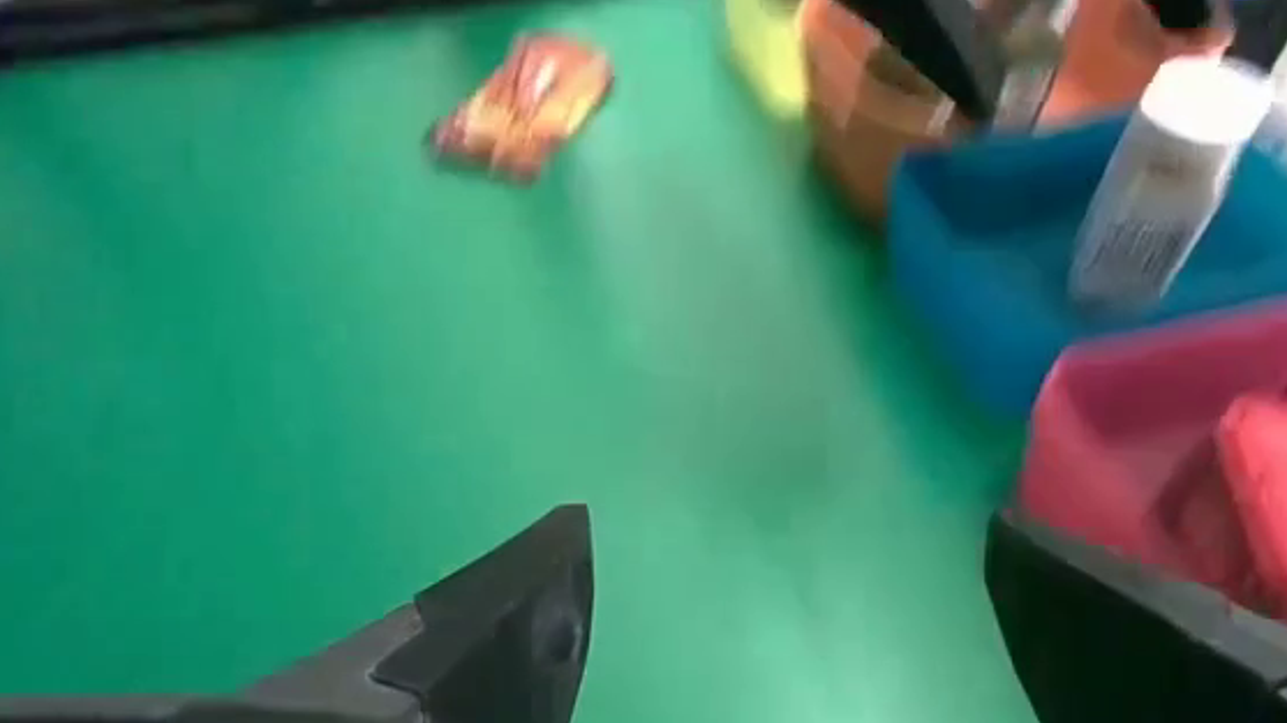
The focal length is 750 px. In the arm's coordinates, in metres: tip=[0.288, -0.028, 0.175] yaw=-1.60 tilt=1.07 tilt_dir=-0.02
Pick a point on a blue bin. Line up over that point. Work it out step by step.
Blue bin: at (990, 197)
Where the gripper would land: below the picture
Offset right in the picture ~ 0.122 m
Offset up in the picture ~ 0.273 m
Picture right, in the arm's axes = (cos(yaw), sin(yaw)) = (cos(-1.60), sin(-1.60)) = (-0.029, -1.000)
Picture up, in the arm's axes = (-sin(yaw), cos(yaw)) = (1.000, -0.029)
Move = offset right * picture right + offset up * picture up = 0.122 * (-0.029, -1.000) + 0.273 * (1.000, -0.029) = (0.269, -0.130) m
Goal = tip + move = (0.288, -0.028) + (0.269, -0.130) = (0.557, -0.158) m
Length of the move = sqrt(0.269**2 + (-0.130)**2) = 0.299 m
Lined up before the move (within 0.02 m)? 0.299 >= 0.02, so no
